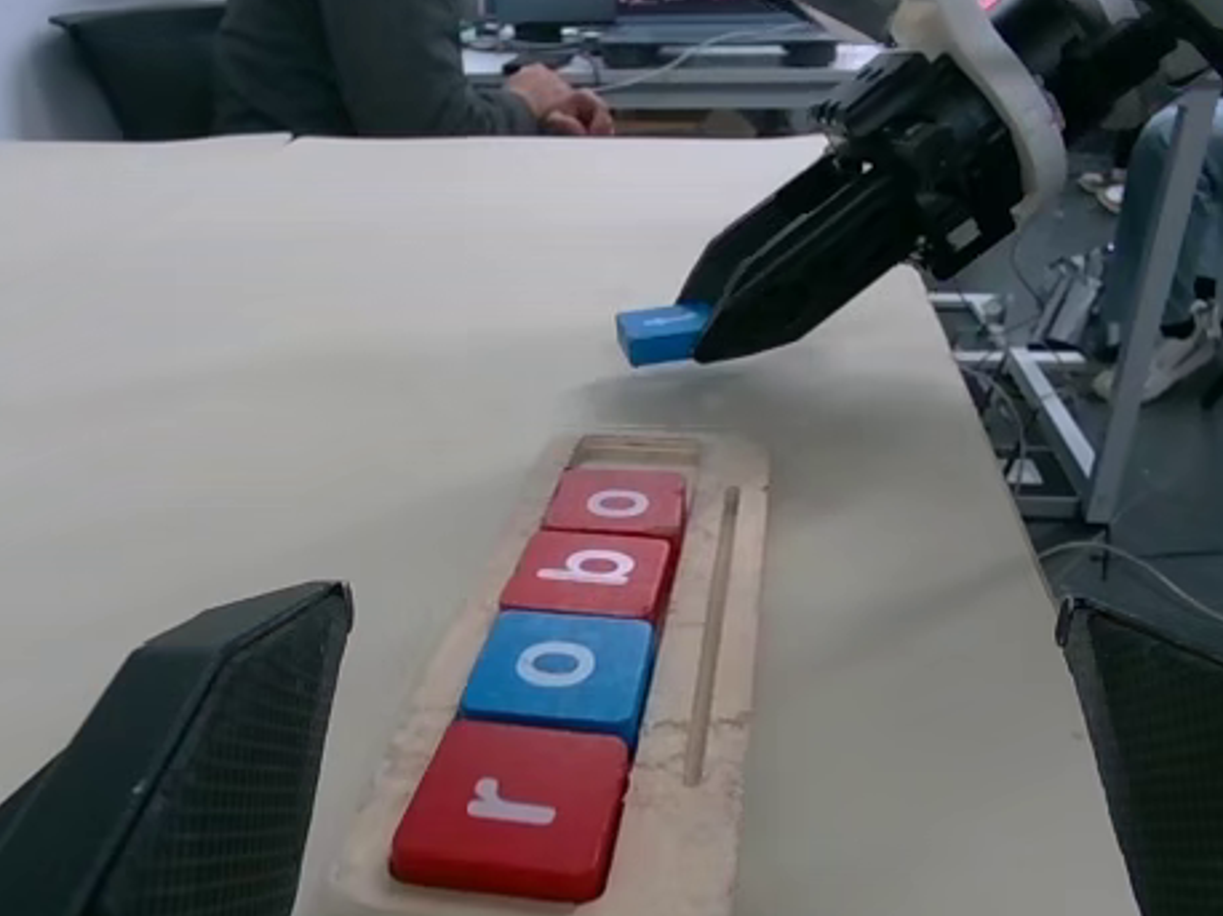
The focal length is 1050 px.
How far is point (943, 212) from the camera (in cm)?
29.6
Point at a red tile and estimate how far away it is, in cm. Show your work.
Location: (511, 815)
Edge pixels: (412, 799), (617, 822)
Size in the image = sqrt((617 - 412)^2 + (822 - 799)^2) = 206 px
Actual size: about 3.0 cm
Depth = focal length * actual size / size in the image = 1050 * 3.0 / 206 = 15.3 cm
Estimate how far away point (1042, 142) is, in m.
0.285
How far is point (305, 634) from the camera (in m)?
0.089
